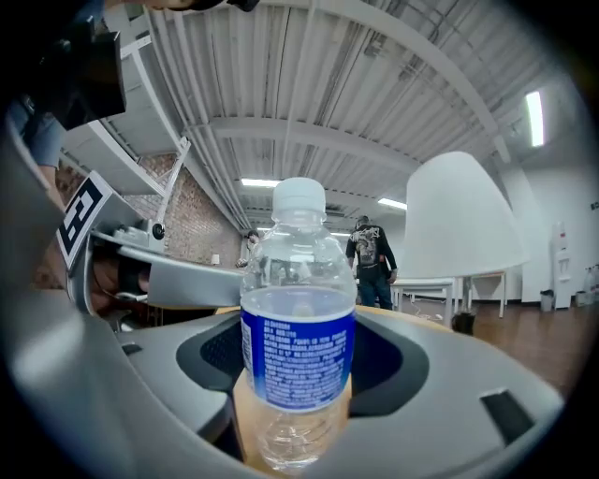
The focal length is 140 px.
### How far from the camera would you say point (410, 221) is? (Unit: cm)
17.3 centimeters

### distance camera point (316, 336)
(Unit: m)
0.061 meters

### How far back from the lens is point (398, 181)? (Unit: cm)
257.7 centimeters

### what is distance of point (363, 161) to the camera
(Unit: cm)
218.1 centimeters

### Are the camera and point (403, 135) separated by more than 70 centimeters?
Yep

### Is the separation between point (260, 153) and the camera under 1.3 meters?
Nope

